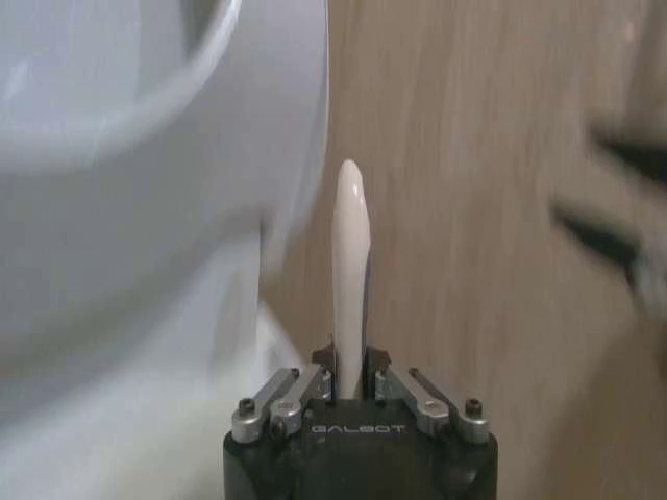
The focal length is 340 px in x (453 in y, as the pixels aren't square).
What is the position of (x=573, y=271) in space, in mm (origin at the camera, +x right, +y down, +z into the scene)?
(307, 17, 432)

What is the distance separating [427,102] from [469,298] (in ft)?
0.719

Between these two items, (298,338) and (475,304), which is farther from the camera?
(298,338)

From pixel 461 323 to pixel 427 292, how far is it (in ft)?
0.192

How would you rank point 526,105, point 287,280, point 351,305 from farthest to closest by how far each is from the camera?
point 287,280, point 526,105, point 351,305

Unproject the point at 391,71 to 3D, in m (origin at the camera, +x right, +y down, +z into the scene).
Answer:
(0.080, -0.200, 0.491)

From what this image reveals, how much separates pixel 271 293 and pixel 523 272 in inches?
16.33

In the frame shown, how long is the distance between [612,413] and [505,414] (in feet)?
0.413

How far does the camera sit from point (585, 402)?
44.3cm

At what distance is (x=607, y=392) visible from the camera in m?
0.432

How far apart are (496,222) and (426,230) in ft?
0.311

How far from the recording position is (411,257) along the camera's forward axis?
51.4 cm

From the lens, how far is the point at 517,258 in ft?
1.494

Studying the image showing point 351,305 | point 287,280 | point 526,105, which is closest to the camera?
point 351,305

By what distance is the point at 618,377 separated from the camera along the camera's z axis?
42.5 centimetres

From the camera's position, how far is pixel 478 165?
1.509 feet

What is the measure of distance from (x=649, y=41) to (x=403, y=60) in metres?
0.279

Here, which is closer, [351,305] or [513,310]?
[351,305]

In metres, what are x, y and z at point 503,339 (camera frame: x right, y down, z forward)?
(0.237, 0.091, 0.474)

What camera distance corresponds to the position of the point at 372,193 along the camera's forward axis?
525 mm

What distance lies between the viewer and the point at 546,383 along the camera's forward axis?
0.459 meters

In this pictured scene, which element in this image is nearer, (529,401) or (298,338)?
(529,401)

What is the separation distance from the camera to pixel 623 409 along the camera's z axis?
0.427m
